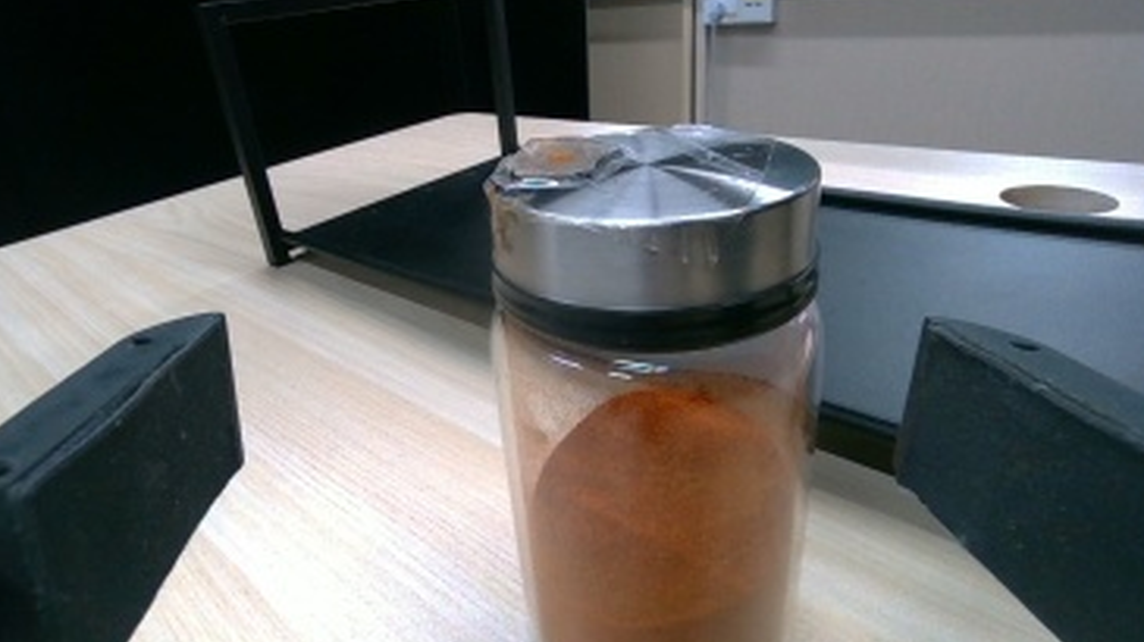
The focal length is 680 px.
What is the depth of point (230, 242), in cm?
51.3
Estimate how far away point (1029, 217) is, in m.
0.356
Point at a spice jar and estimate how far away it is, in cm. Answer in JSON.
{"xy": [656, 327], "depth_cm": 11.4}
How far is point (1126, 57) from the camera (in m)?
1.203
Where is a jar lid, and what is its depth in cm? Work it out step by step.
Position in the image: (656, 217)
Opposite edges: (492, 217), (814, 230)
Size in the image = √((814 - 492)² + (230 - 217)²) = 322 px
Actual size ≈ 5.6 cm
Depth = focal length × actual size / size in the image = 680 × 5.6 / 322 = 11.8 cm
